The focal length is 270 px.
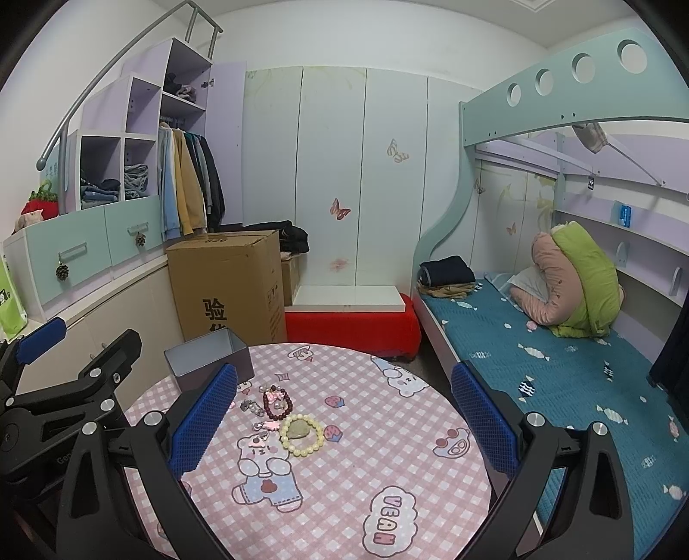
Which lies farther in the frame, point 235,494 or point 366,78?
point 366,78

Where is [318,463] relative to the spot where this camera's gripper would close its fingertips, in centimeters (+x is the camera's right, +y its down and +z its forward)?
(-3.8, 19.1, 16.4)

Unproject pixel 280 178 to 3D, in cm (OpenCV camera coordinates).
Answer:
(-40.7, -68.1, 151.2)

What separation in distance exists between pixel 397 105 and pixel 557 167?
130.7 cm

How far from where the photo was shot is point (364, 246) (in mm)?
1685

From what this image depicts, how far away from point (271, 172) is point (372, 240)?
76.9cm

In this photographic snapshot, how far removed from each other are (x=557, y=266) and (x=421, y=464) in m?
1.343

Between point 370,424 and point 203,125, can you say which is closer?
point 370,424

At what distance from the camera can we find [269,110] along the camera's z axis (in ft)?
4.401

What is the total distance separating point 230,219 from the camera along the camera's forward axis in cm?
152.8

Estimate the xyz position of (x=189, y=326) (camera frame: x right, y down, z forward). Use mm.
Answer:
(-721, 174, 1066)

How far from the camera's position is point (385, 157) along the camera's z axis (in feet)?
4.840

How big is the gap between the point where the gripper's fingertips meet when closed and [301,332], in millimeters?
1382

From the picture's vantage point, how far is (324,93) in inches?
51.79

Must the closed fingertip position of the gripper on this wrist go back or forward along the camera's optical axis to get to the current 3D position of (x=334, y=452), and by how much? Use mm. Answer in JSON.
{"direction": "forward", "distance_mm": 182}

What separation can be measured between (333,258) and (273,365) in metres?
1.272

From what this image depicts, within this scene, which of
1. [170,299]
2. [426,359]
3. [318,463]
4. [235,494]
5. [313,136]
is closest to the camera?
[235,494]

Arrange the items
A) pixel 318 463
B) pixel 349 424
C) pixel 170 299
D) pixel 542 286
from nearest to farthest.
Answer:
pixel 318 463
pixel 349 424
pixel 170 299
pixel 542 286

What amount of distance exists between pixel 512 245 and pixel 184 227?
6.756 feet

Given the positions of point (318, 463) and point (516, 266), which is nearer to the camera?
point (318, 463)

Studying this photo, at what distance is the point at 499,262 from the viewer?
1.710 metres

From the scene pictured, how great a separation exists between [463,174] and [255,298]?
4.696 feet

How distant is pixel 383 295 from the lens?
1.603 meters

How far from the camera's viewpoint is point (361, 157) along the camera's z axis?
1.478 metres

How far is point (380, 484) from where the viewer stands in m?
0.261

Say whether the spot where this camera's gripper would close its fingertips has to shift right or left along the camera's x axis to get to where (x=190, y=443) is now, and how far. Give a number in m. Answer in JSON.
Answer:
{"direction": "left", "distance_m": 0.052}

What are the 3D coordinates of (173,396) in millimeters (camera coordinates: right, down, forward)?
(-308, 193, 373)
